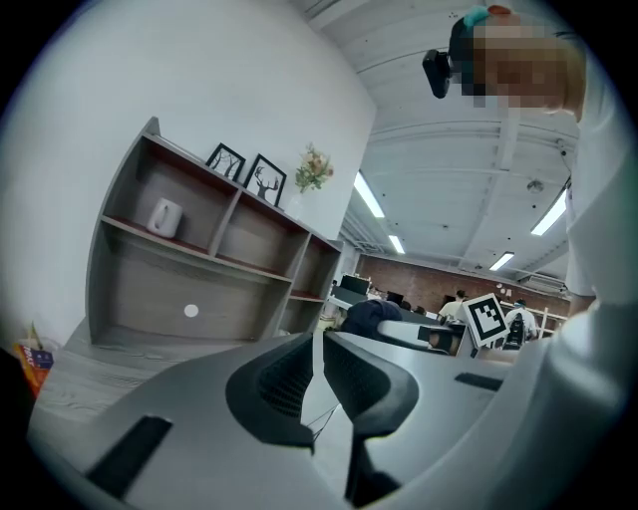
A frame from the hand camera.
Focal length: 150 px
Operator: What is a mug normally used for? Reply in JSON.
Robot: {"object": "mug", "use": "holding drinks such as coffee or tea"}
Operator: Which of these is closer to the viewer: the surface at (x=234, y=254) or the shelf at (x=198, y=269)?
Robot: Looking at the surface at (x=234, y=254) and the shelf at (x=198, y=269), the camera sits closer to the shelf at (x=198, y=269).
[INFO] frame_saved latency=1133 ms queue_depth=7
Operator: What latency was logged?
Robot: The logged latency was 1133 ms.
Operator: Length of the straight line joining the surface at (x=419, y=169) and the shelf at (x=198, y=269)?
Robot: The distance separating the surface at (x=419, y=169) and the shelf at (x=198, y=269) is roughly 269.3 cm.
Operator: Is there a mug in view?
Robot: Yes, a white one.
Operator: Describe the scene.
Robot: A wide-angle view looks past a gripper's jaws towards a grey shelf unit against a white wall, with a mug inside it and two framed pictures and flowers on top. On the right, a person with a pixelated face stands close by. Behind them is a large room with a brick wall, ceiling lights and other people.
Operator: Figure out whether the surface at (x=342, y=192) or the surface at (x=199, y=165) is nearer the camera.
Robot: Of the surface at (x=342, y=192) and the surface at (x=199, y=165), the one nearer the lens is the surface at (x=199, y=165).
